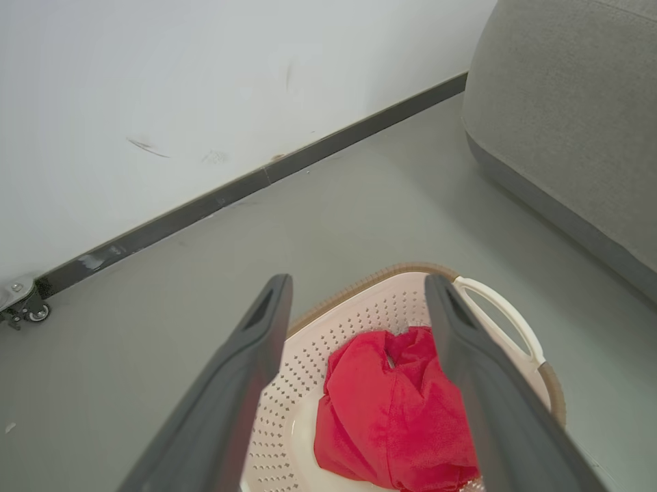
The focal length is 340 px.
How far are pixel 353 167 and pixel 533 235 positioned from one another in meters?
0.38

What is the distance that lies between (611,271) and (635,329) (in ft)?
0.32

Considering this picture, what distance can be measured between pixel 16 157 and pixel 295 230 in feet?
1.41

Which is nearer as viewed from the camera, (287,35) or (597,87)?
(597,87)

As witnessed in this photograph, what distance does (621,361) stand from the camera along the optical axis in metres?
0.41

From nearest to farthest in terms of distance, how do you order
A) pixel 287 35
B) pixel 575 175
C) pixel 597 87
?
pixel 597 87 < pixel 575 175 < pixel 287 35

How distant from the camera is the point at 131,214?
0.66 meters

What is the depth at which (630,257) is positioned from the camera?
0.39m

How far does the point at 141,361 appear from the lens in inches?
22.40

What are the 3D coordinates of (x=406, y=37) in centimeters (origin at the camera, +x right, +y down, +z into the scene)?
(15.9, -42.7, 65.4)

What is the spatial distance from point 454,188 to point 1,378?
88.4cm

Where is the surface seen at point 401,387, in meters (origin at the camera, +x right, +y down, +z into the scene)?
(0.081, 0.157, 0.363)

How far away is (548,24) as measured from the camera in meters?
0.35

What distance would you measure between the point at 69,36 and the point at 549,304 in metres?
0.76

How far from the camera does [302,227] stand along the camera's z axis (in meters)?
0.66

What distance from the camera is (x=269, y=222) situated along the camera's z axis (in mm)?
683

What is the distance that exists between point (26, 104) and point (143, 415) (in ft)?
1.52

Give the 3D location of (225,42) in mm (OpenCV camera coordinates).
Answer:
(-159, -318, 524)

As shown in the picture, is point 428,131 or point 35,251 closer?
point 35,251

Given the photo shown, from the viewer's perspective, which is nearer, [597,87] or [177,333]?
[597,87]

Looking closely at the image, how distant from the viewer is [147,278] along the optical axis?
664mm

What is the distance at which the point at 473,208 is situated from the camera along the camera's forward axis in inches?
23.93

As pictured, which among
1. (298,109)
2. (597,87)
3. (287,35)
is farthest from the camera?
(298,109)
